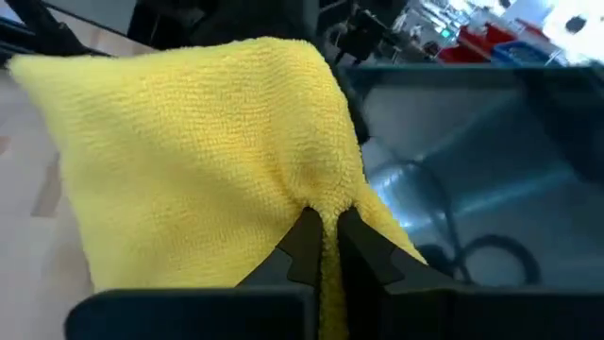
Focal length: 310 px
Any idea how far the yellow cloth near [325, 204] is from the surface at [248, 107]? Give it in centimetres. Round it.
Looks like 4 centimetres.
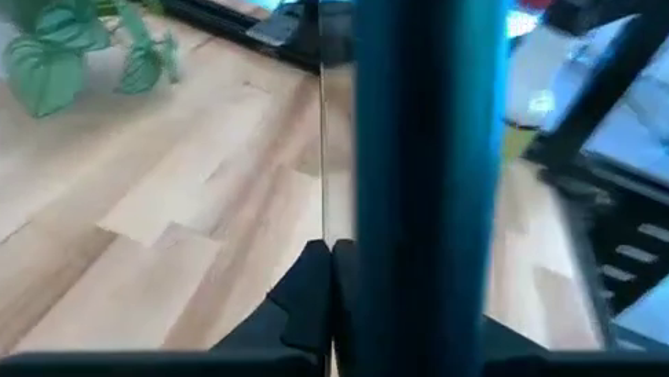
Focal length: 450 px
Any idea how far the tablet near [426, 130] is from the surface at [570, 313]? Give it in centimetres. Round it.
Looks like 43 centimetres.
